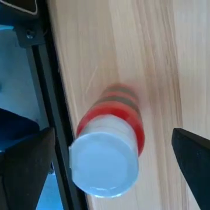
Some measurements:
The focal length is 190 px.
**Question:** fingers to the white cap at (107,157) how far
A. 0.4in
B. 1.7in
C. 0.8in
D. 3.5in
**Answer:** B. 1.7in

